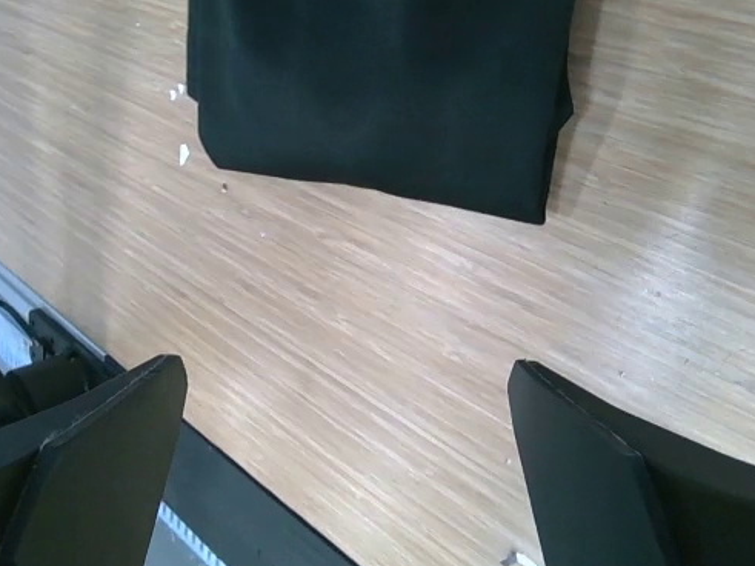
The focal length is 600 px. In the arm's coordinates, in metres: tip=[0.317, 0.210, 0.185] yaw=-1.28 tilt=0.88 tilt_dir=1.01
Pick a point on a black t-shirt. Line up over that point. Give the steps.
Black t-shirt: pixel (383, 56)
Spot straight below the gripper: (573, 263)
Error right in the picture ~ -0.098 m
Error up in the picture ~ 0.094 m
Picture right, in the arm's axes = (cos(yaw), sin(yaw)) = (cos(-1.28), sin(-1.28)) = (0.287, -0.958)
Picture up, in the arm's axes = (-sin(yaw), cos(yaw)) = (0.958, 0.287)
Move = error right * picture right + error up * picture up = -0.098 * (0.287, -0.958) + 0.094 * (0.958, 0.287) = (0.062, 0.121) m
Target = tip + move = (0.317, 0.210) + (0.062, 0.121) = (0.379, 0.331) m
Length of the move = sqrt(0.062**2 + 0.121**2) = 0.136 m
Lined up before moving (within 0.02 m)? 0.136 >= 0.02, so no
